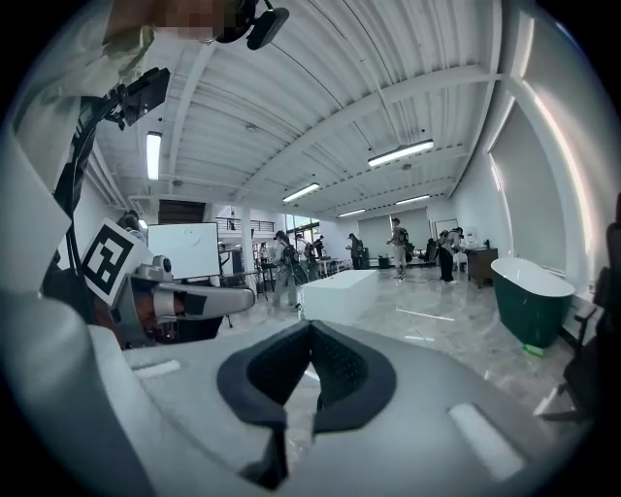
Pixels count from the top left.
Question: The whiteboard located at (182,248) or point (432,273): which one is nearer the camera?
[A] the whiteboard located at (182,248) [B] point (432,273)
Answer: [A] the whiteboard located at (182,248)

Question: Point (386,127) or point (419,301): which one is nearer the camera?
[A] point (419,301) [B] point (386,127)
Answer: [B] point (386,127)

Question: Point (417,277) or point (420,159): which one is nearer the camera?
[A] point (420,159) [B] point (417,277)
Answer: [A] point (420,159)

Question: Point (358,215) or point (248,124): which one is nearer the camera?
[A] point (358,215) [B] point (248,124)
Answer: [B] point (248,124)

